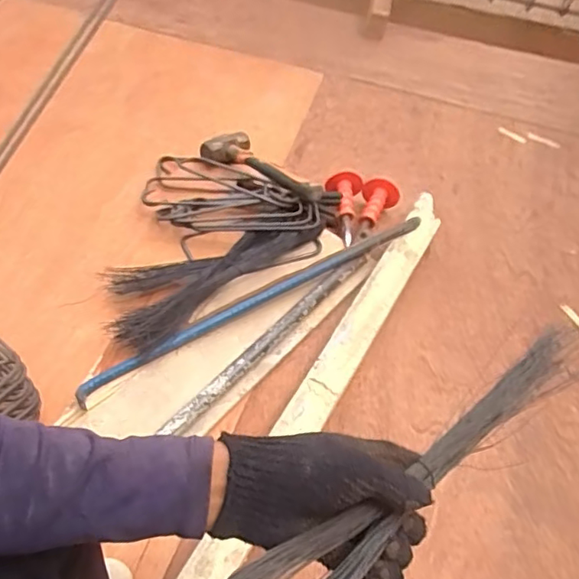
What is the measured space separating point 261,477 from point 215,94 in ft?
4.355

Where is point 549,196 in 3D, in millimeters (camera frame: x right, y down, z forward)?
(587, -200, 1460)

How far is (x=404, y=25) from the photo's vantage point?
1.909 m

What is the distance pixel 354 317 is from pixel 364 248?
172 millimetres

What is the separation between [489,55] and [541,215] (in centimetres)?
73.7

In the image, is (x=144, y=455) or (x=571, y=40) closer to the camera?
(x=144, y=455)

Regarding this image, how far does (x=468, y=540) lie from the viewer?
82.7 centimetres

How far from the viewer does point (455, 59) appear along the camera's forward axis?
1860 mm

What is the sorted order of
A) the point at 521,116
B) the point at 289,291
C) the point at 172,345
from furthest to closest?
1. the point at 521,116
2. the point at 289,291
3. the point at 172,345

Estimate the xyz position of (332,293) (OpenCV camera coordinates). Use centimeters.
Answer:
(7.5, 1.2, 108.5)

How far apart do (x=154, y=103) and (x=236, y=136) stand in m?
0.306

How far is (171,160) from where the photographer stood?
4.183 ft

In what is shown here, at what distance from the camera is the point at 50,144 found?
1.299 m

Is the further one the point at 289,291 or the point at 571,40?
the point at 571,40

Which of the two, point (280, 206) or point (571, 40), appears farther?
point (571, 40)

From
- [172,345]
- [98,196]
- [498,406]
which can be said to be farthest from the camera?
[98,196]

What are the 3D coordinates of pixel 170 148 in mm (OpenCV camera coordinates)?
(-280, -320, 1315)

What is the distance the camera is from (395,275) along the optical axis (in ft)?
3.665

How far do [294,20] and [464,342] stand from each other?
4.002 feet

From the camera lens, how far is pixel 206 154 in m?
1.261

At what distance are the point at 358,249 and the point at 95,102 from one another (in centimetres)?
79.1

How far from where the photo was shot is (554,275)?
128.3 centimetres

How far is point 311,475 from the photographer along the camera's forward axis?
1.060ft
